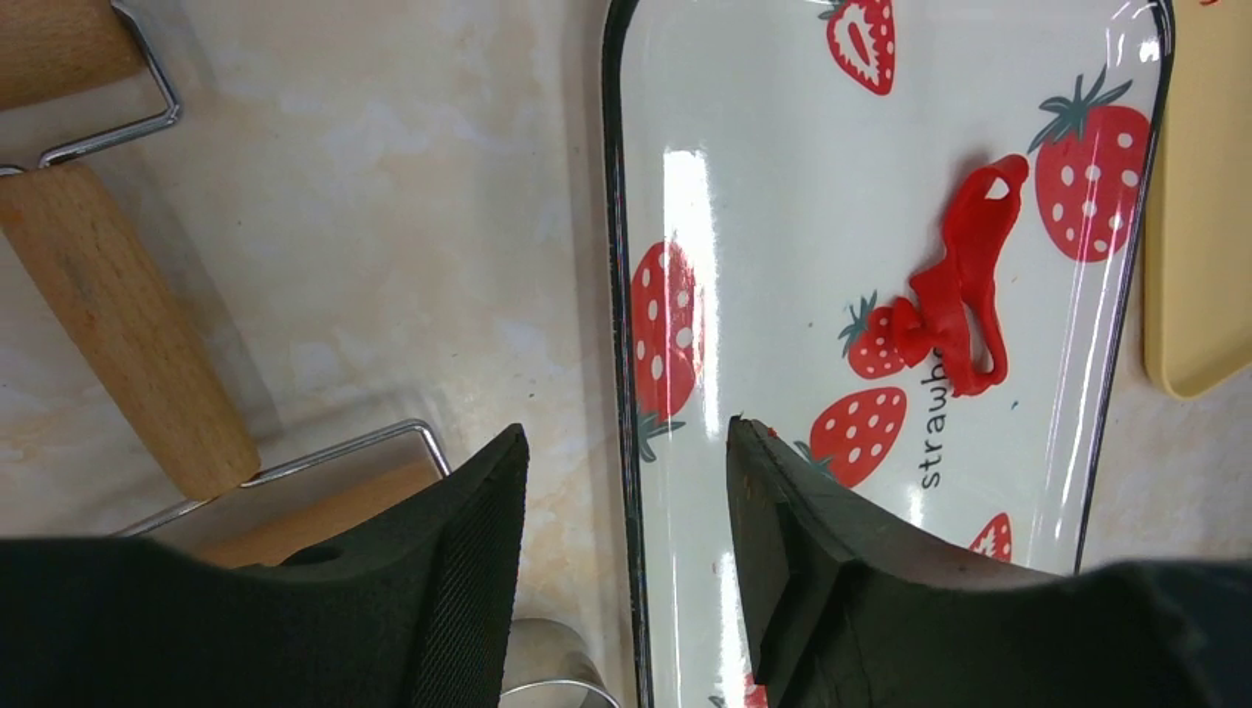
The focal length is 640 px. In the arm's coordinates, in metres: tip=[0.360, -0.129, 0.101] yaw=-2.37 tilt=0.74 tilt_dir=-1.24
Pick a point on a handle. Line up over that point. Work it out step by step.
Handle: at (67, 227)
Where the gripper would land: (550, 360)
Error right in the image ≈ -0.121 m
Error up in the image ≈ 0.048 m
Image right, in the arm's axes = (cos(yaw), sin(yaw)) = (cos(-2.37), sin(-2.37)) = (-0.717, -0.697)
Image up, in the arm's axes = (-sin(yaw), cos(yaw)) = (0.697, -0.717)
Move = error right × image right + error up × image up = -0.121 × (-0.717, -0.697) + 0.048 × (0.697, -0.717) = (0.120, 0.050) m
Target = tip + move = (0.360, -0.129) + (0.120, 0.050) = (0.480, -0.079) m
Length of the move = √(0.120² + 0.050²) = 0.130 m
Lined up already (within 0.02 m)? 0.130 ≥ 0.02, so no
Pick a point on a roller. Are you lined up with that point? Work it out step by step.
Roller: at (76, 44)
Where the gripper would land: (550, 360)
Error right in the image ≈ -0.112 m
Error up in the image ≈ 0.086 m
Image right, in the arm's axes = (cos(yaw), sin(yaw)) = (cos(-2.37), sin(-2.37)) = (-0.717, -0.697)
Image up, in the arm's axes = (-sin(yaw), cos(yaw)) = (0.697, -0.717)
Move = error right × image right + error up × image up = -0.112 × (-0.717, -0.697) + 0.086 × (0.697, -0.717) = (0.140, 0.016) m
Target = tip + move = (0.360, -0.129) + (0.140, 0.016) = (0.500, -0.113) m
Length of the move = √(0.140² + 0.016²) = 0.141 m
Lined up (within 0.02 m)? 0.141 ≥ 0.02, so no
